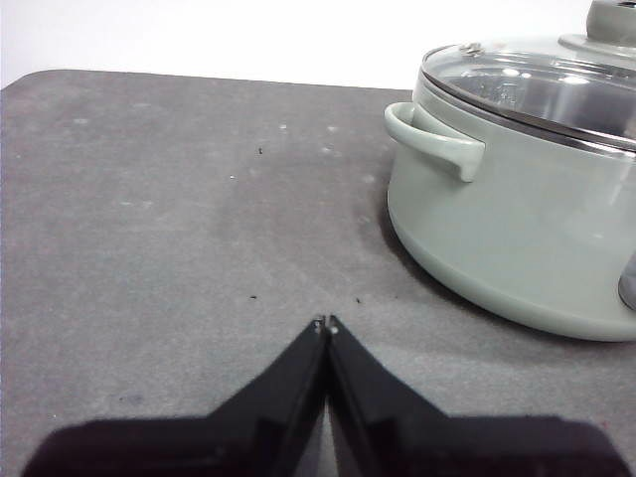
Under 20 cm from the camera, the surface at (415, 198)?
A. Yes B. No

B

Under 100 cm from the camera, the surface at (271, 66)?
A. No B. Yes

B

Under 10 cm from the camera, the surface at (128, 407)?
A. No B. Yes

A

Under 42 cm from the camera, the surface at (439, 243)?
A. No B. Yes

B

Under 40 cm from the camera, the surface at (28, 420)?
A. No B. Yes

B

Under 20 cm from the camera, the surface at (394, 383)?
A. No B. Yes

B

